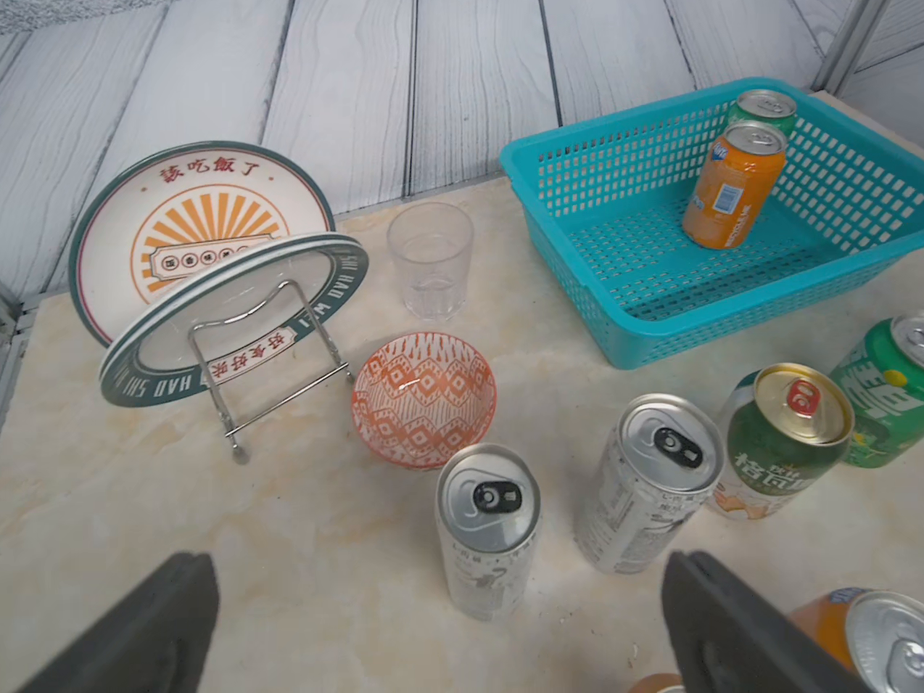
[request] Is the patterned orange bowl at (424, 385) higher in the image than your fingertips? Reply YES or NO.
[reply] YES
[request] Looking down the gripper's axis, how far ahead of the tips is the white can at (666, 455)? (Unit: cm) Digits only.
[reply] 12.7
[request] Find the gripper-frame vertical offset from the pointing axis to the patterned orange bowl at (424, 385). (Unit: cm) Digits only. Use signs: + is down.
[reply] 17.9
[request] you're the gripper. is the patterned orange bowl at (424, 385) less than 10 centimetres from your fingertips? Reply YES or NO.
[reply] NO
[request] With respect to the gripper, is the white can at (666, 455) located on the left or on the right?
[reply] right
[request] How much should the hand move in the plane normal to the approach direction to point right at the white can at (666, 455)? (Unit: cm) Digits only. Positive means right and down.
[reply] [12.5, 9.8]
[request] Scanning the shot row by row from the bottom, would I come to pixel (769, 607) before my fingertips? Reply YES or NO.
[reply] YES
